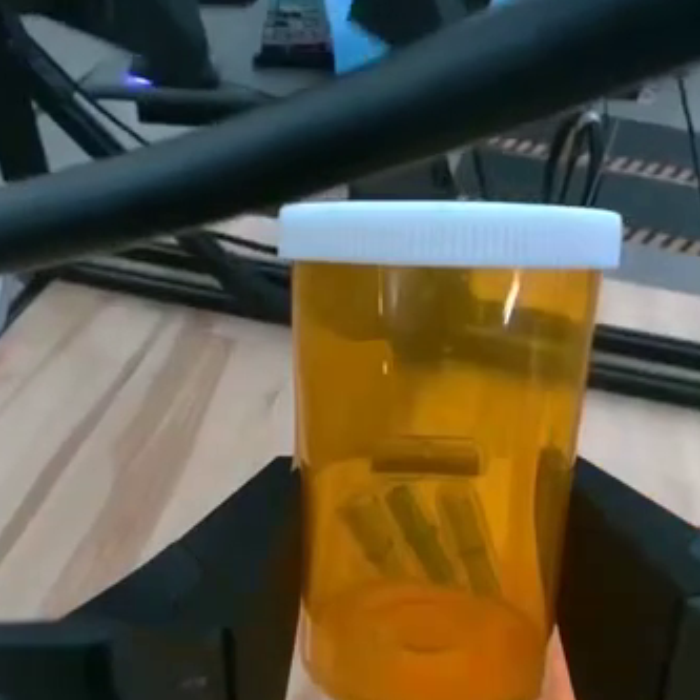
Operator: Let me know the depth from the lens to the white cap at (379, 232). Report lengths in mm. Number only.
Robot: 81
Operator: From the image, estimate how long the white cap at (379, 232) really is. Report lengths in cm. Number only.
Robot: 4.2
